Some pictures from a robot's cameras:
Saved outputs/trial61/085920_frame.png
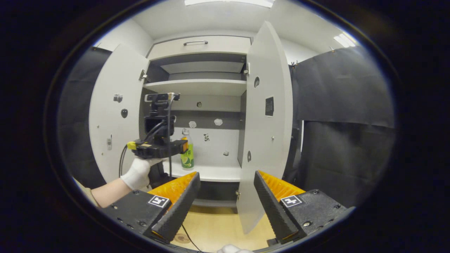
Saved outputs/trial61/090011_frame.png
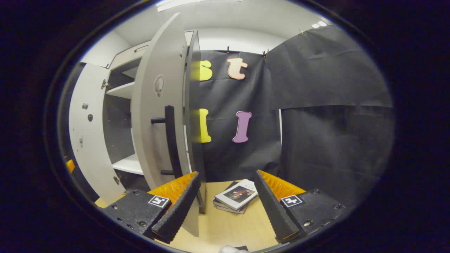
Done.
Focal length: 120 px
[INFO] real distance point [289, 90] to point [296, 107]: 15.9 cm.
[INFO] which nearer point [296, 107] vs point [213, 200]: Point [213, 200].
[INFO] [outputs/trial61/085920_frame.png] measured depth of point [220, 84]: 45.3 cm.
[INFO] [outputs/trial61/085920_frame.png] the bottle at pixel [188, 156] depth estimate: 50.1 cm.
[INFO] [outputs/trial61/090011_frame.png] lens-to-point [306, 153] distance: 58.4 cm.
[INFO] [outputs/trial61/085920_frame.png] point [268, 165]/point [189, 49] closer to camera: Point [268, 165].
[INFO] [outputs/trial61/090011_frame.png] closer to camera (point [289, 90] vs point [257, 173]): Point [257, 173].
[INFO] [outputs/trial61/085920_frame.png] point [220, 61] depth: 50.3 cm.
